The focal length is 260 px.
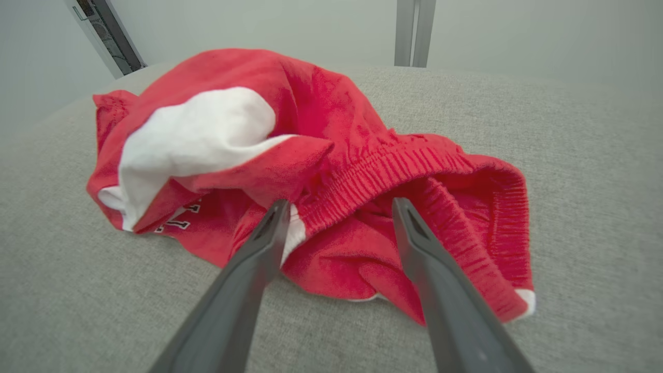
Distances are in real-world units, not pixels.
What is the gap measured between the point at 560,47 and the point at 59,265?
75.8 centimetres

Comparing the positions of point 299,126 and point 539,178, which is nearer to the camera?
point 299,126

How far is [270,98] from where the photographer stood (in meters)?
0.11

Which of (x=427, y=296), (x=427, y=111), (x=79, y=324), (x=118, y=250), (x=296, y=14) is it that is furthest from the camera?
(x=296, y=14)

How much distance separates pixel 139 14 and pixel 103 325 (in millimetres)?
1062

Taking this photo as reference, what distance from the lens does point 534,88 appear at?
9.96 inches

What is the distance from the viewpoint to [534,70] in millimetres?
503

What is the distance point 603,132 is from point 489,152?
0.10 m

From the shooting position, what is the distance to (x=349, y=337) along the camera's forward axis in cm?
11.4

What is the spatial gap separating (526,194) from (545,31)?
53.6 centimetres

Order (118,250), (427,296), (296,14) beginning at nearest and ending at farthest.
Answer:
(427,296) < (118,250) < (296,14)

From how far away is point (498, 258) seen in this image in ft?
0.40

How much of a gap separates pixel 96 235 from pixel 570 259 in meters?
0.29

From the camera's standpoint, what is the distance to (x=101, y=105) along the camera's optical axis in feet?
0.58

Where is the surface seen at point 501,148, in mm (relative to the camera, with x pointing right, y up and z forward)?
(124, 27, 183)

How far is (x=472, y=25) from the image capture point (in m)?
0.50

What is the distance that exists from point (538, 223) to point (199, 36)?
961mm

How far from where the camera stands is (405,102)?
24.2 centimetres

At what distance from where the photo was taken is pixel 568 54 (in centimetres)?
46.4

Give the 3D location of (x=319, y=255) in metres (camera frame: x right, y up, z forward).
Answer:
(-0.005, -0.032, 0.116)

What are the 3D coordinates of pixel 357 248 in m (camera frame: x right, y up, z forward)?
(0.012, -0.028, 0.114)

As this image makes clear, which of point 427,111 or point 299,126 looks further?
point 427,111

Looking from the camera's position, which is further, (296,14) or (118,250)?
(296,14)
